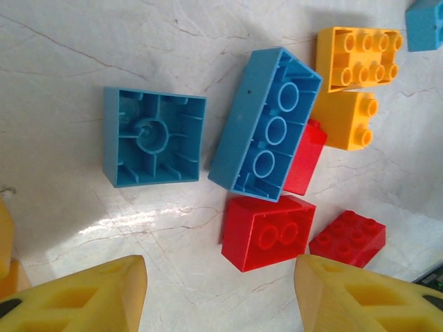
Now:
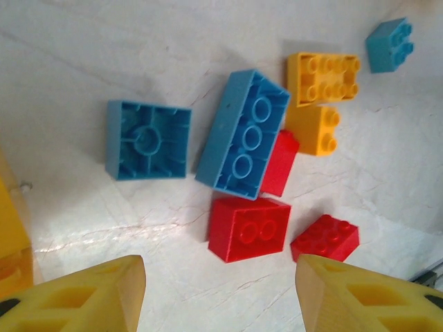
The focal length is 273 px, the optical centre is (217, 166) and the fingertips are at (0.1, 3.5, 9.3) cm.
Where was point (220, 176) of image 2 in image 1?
[238, 177]
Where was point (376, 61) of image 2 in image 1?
[417, 37]
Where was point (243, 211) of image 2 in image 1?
[263, 214]
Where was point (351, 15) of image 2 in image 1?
out of view
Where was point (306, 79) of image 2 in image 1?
[339, 59]
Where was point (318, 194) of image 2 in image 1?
[342, 188]
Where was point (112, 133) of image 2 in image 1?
[109, 128]
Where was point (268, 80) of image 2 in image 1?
[297, 61]
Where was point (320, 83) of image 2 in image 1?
[355, 63]
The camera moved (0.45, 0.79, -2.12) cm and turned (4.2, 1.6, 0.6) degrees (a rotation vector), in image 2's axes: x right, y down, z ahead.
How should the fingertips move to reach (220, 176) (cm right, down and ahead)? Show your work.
In image 1: (238, 177)
Lens distortion: small
Corrected for the turn = (238, 177) rotated by (-4.2, -1.6, -0.6) degrees = (231, 197)
Parallax in y = 197 − 176 = 21 px
Pixels from centre = 197 − 166 = 31 px
Depth = (focal length × move down − pixels from centre × move ahead) / parallax = (273 × 0.79 − 31 × (-2.12)) / 21 = (215.67 − (-65.72)) / 21 = 281.39 / 21 = 13.4 cm
Right of the camera = (x − centre x) × depth / focal length = (220 − 217) × 13.4 / 273 = 0.1 cm
Down from the camera = (y − centre y) × depth / focal length = (176 − 166) × 13.4 / 273 = 0.5 cm
From the fingertips = (right, down, depth) − fingertips = (0.1, 0.5, 13.4) − (0.1, 3.5, 9.3) = (0.0, -3.0, 4.1) cm
Between the fingers? no
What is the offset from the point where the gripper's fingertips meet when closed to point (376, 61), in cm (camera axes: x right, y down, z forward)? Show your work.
In image 1: (417, 37)
Lens distortion: small
Corrected for the turn = (417, 37) rotated by (-4.2, -1.6, -0.6) degrees = (398, 61)
Parallax in x = 398 − 376 = 22 px
Pixels from centre = 398 − 217 = 181 px
Depth = (focal length × move right − pixels from centre × move ahead) / parallax = (273 × 0.45 − 181 × (-2.12)) / 22 = (122.85 − (-383.72)) / 22 = 506.57 / 22 = 23.0 cm
Right of the camera ≈ 13.6 cm
Down from the camera ≈ -9.0 cm
From the fingertips = (right, down, depth) − fingertips = (13.6, -9.0, 23.0) − (0.1, 3.5, 9.3) = (13.5, -12.5, 13.7) cm
Between the fingers? no
